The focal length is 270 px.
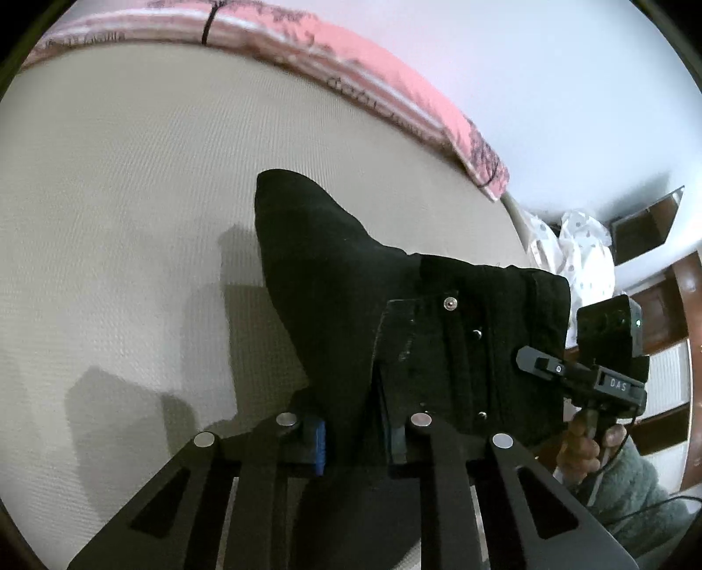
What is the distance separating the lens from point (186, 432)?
0.408ft

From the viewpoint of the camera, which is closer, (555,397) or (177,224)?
(177,224)

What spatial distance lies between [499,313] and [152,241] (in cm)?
25.4

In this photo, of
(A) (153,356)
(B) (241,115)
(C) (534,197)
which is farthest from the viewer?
(C) (534,197)

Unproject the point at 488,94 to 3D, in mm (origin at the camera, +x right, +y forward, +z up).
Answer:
(324, 450, 482)

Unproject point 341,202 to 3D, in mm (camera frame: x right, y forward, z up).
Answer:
(-11, 252, 90)

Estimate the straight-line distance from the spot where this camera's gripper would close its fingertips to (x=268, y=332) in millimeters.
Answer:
72

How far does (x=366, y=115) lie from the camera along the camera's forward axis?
34.1 centimetres

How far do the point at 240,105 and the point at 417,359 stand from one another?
0.288 m

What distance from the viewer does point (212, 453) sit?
6.2 centimetres

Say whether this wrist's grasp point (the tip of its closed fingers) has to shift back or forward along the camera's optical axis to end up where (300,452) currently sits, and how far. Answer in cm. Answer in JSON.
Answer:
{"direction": "back", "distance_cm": 6.0}

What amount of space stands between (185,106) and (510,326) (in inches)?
13.79

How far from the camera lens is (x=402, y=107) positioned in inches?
13.30

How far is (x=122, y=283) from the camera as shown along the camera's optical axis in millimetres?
123

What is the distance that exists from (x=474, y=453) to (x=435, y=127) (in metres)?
0.463

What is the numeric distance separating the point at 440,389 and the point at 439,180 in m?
0.364

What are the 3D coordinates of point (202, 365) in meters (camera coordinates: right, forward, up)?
(-0.092, 0.144, -0.043)

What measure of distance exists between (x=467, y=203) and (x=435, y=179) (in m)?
0.101

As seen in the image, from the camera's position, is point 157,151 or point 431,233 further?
point 431,233

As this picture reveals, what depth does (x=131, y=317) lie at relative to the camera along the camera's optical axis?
124 mm

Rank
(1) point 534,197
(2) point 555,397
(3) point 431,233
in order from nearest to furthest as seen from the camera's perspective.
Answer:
(2) point 555,397, (3) point 431,233, (1) point 534,197

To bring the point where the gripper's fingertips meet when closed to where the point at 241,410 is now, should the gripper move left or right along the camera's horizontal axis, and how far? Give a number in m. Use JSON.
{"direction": "left", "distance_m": 0.069}

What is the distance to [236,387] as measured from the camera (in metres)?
0.151

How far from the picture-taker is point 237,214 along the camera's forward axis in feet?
0.606

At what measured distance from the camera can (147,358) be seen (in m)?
0.124

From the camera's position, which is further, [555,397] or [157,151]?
[555,397]

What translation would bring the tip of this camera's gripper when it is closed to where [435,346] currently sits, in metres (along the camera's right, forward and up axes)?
(0.055, 0.040, 0.001)
